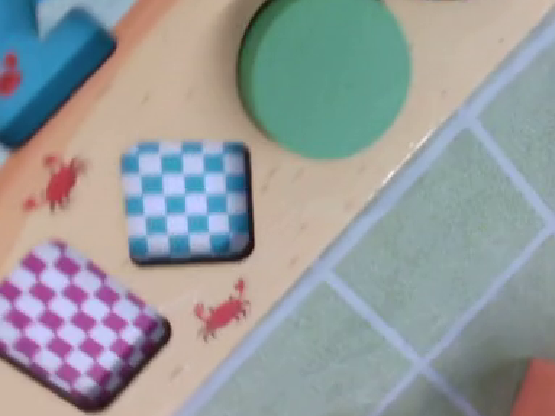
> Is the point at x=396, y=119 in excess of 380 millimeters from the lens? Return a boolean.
False
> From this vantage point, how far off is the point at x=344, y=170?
About 185 millimeters
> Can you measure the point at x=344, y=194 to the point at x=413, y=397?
About 61 millimeters
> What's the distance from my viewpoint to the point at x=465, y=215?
About 205 millimeters
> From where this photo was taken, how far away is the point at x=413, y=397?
About 217 millimeters
